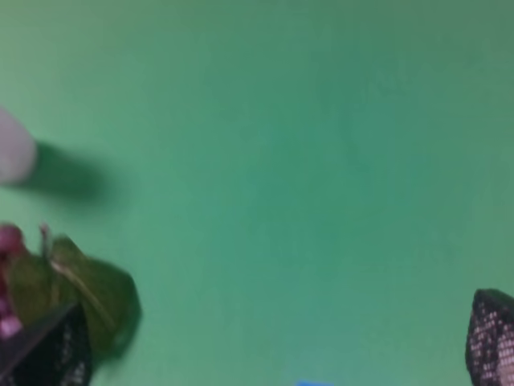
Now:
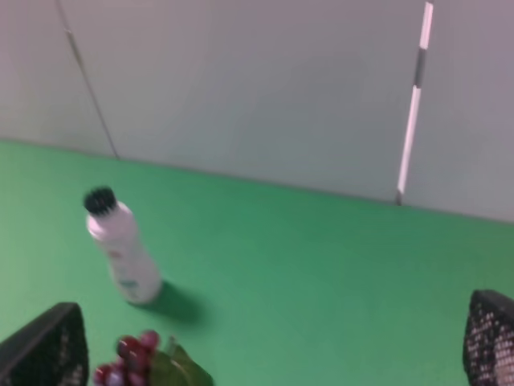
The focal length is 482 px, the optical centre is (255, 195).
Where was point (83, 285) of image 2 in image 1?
out of view
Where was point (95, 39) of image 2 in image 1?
out of view
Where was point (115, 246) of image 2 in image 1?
out of view
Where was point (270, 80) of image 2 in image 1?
out of view
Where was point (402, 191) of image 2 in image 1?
out of view
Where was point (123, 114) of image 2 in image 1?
out of view
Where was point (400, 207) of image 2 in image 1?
out of view
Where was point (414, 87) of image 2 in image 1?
out of view
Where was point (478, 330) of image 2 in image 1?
on the gripper
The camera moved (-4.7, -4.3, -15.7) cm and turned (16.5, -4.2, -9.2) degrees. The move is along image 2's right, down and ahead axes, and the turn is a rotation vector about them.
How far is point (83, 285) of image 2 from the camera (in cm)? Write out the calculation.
Match in image 1: out of view, so can't triangulate
Estimated depth ≈ 52.6 cm
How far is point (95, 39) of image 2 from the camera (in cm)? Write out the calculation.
Match in image 1: out of view, so can't triangulate
Estimated depth ≈ 56.2 cm
